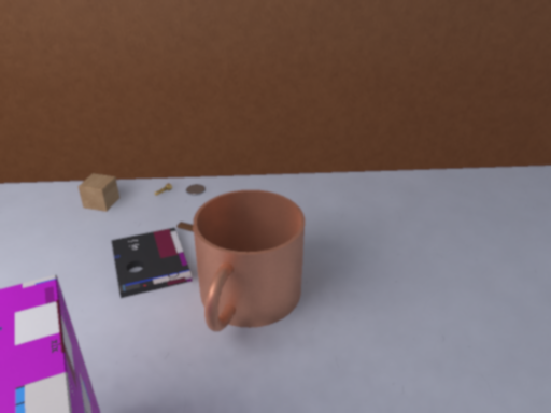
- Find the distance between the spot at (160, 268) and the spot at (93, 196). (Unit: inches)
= 6
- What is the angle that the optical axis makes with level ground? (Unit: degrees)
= 34
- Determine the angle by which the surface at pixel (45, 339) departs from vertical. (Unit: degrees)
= 90
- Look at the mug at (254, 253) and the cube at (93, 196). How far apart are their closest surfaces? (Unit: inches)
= 6
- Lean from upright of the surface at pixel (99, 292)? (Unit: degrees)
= 90
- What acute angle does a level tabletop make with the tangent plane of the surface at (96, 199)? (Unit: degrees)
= 90
